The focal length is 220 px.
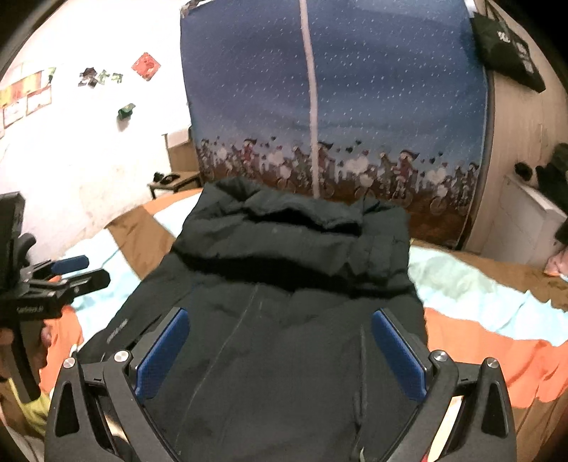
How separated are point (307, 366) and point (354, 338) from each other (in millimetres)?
78

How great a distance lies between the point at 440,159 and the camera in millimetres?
678

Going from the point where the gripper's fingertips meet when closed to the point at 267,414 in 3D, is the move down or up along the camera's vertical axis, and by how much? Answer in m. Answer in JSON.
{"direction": "down", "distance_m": 0.134}

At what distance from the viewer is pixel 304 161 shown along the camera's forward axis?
91.4 centimetres

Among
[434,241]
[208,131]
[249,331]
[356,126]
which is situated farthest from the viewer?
[208,131]

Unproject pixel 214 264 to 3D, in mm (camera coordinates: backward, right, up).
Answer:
(-391, -122, -34)

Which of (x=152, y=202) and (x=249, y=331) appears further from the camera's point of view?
(x=152, y=202)

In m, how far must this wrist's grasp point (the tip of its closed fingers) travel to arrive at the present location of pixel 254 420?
0.148

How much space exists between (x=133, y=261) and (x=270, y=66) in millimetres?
930

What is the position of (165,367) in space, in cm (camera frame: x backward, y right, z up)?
(-7.4, -5.0, -5.2)

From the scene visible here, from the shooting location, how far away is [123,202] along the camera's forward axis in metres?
1.771

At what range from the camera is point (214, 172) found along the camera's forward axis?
1229mm

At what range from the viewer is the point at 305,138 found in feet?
2.805

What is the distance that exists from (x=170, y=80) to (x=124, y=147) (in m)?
0.851

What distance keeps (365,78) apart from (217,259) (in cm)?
84.6

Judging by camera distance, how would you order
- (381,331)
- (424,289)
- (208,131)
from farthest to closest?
1. (208,131)
2. (424,289)
3. (381,331)

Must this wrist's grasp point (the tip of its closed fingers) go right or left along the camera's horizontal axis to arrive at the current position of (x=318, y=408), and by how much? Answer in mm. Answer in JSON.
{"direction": "right", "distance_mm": 37}

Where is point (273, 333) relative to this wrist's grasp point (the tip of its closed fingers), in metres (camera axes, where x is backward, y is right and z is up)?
(-0.152, -0.012, -0.082)

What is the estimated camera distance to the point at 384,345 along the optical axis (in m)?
0.088

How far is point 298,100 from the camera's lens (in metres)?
0.773

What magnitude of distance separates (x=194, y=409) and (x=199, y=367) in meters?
0.059

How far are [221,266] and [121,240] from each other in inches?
13.95

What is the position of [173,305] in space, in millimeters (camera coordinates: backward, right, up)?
(-317, -176, -95)

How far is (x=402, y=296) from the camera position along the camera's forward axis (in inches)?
12.41

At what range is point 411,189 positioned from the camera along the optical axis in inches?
31.48

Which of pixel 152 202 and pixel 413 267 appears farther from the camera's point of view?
pixel 152 202
